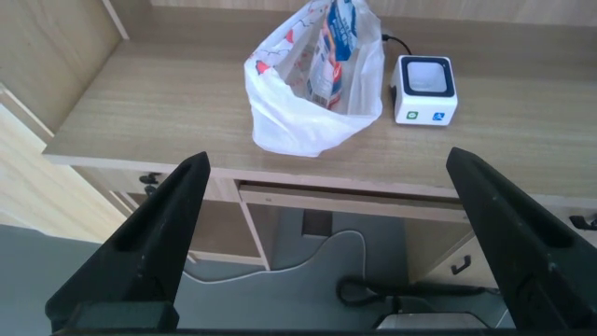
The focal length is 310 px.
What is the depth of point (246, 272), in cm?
107.5
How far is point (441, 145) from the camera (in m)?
0.507
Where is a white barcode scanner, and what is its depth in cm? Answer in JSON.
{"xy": [422, 84], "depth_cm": 50.4}
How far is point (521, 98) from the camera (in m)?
0.566
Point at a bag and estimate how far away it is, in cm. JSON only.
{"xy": [299, 129], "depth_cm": 44.3}
